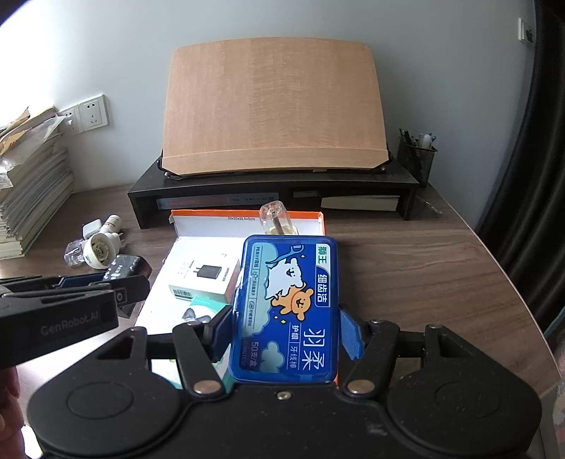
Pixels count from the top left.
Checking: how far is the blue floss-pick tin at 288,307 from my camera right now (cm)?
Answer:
Roughly 12.7 centimeters
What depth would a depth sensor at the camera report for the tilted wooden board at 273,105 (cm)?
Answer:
Roughly 39.2 centimeters
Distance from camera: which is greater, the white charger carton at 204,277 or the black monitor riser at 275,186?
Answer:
The black monitor riser
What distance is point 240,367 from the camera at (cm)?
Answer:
Roughly 11.4 centimeters
